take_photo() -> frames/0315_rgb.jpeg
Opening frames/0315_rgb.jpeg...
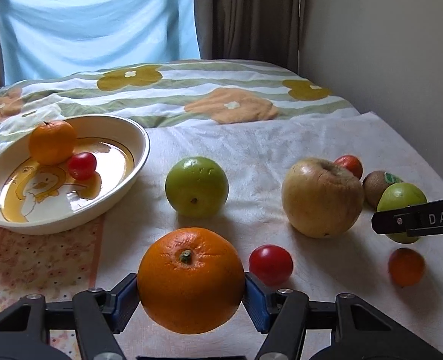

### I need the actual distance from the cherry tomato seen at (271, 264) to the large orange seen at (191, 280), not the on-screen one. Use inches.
3.5

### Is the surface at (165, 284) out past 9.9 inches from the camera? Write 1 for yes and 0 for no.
0

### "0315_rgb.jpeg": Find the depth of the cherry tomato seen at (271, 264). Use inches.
7.4

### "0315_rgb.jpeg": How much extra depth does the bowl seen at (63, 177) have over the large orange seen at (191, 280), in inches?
6.4

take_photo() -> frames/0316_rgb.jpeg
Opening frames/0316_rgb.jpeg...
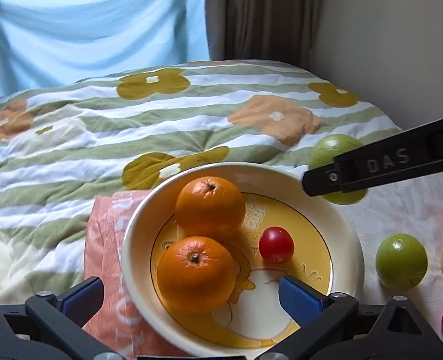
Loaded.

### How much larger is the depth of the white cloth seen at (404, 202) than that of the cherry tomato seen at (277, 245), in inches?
3.8

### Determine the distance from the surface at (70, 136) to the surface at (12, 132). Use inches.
11.3

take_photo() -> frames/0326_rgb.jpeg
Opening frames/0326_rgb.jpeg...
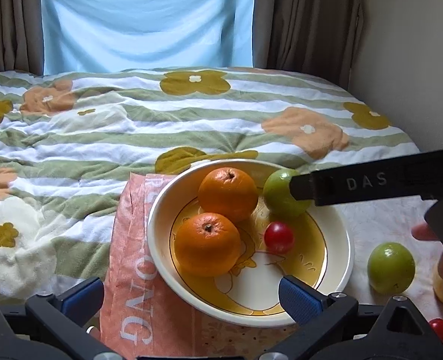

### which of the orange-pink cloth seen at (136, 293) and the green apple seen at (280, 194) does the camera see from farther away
green apple

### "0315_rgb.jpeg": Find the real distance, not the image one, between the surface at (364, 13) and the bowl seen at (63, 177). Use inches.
48.0

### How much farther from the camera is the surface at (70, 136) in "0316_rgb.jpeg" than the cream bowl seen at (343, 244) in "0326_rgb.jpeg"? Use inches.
18.4

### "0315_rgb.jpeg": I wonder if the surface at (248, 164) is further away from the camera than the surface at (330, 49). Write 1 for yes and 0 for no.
0

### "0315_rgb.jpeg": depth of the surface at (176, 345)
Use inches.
6.2

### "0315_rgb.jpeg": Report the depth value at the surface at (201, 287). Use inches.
4.5

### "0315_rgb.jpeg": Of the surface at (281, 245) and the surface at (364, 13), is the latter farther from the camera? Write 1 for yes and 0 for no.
1

